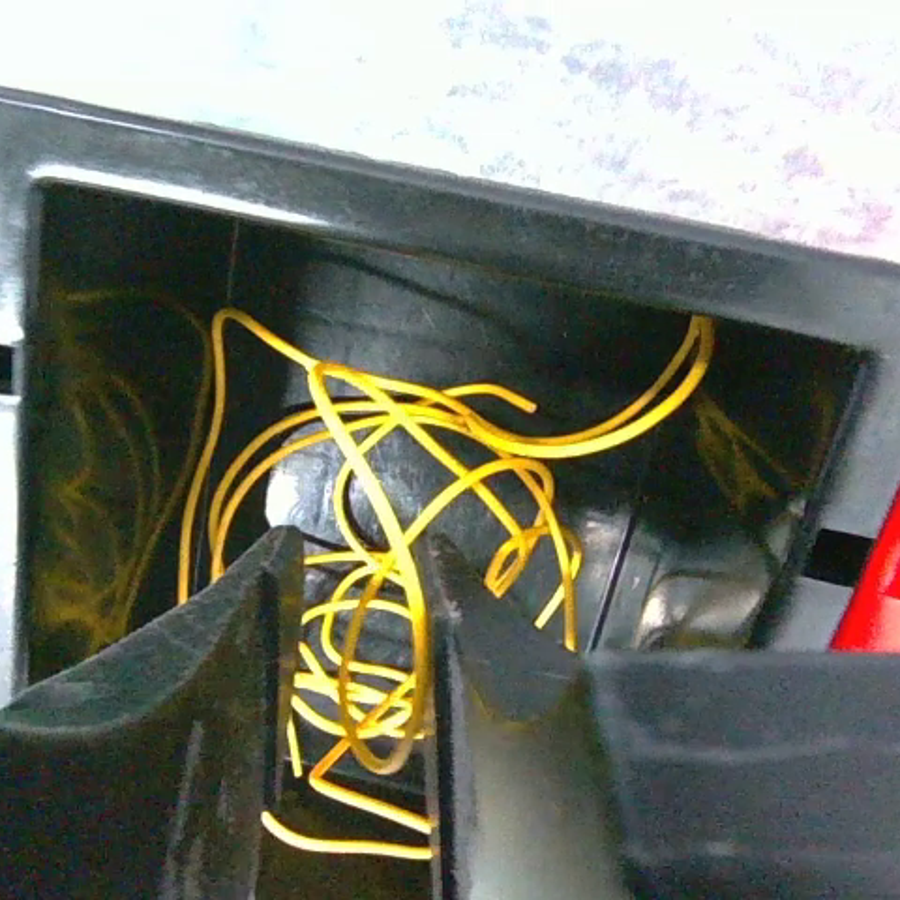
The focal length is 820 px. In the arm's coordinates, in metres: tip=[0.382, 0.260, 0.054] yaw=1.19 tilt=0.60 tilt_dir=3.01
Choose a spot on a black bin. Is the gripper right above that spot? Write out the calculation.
Black bin: at (482, 225)
Where the gripper would land: (394, 480)
Gap right in the picture ≈ 0.023 m
Gap up in the picture ≈ 0.058 m
Picture right, in the arm's axes = (cos(yaw), sin(yaw)) = (cos(1.19), sin(1.19)) = (0.372, 0.928)
Picture up, in the arm's axes = (-sin(yaw), cos(yaw)) = (-0.928, 0.372)
Move = gap right * picture right + gap up * picture up = 0.023 * (0.372, 0.928) + 0.058 * (-0.928, 0.372) = (-0.045, 0.043) m
Goal = tip + move = (0.382, 0.260) + (-0.045, 0.043) = (0.337, 0.303) m
Distance to move = sqrt((-0.045)^2 + 0.043^2) = 0.062 m
Lined up (within 0.02 m)? 0.062 >= 0.02, so no
